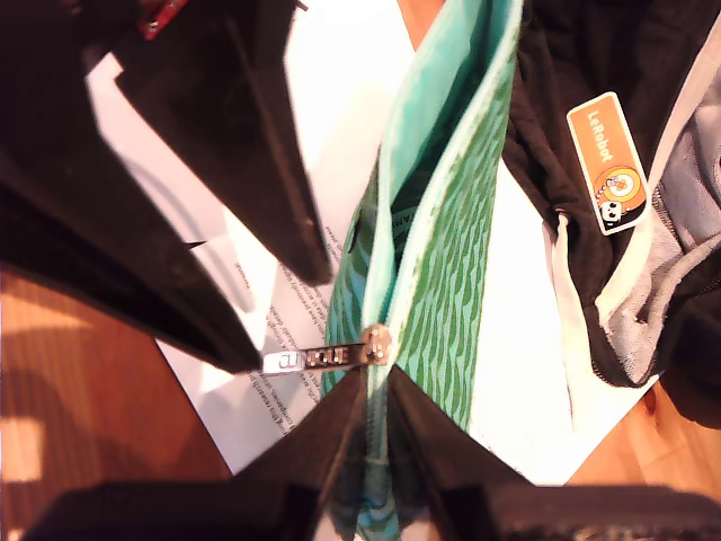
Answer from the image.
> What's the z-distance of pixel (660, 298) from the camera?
Somewhere near 13.0 inches.
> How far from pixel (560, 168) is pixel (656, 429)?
About 6.9 inches apart.
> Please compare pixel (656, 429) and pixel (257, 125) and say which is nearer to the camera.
I'd say pixel (257, 125).
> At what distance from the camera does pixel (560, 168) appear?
Around 13.1 inches.
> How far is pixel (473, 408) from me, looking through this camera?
About 10.9 inches from the camera.
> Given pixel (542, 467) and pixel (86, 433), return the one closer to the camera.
Pixel (86, 433), by the look of it.
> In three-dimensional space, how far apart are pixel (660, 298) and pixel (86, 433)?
Roughly 13.0 inches in a straight line.
